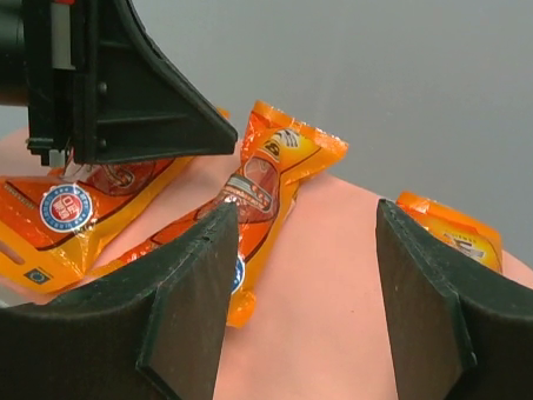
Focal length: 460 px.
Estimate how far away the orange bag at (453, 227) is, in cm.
27.5
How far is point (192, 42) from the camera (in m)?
0.635
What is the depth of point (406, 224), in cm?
12.1
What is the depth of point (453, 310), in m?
0.069
